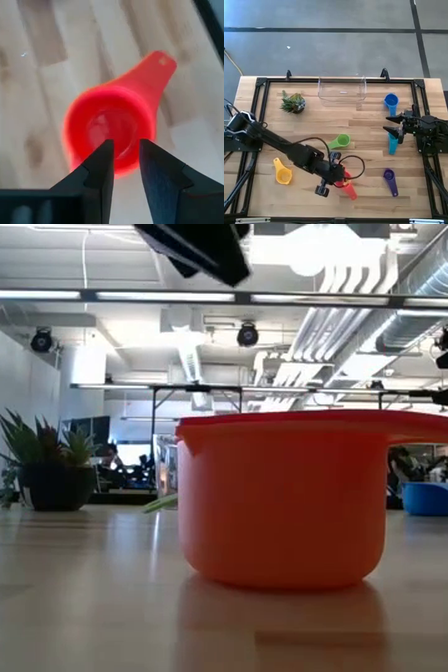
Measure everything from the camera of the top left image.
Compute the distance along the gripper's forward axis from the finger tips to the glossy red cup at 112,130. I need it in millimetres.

98

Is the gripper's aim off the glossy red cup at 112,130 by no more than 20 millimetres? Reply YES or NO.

NO.

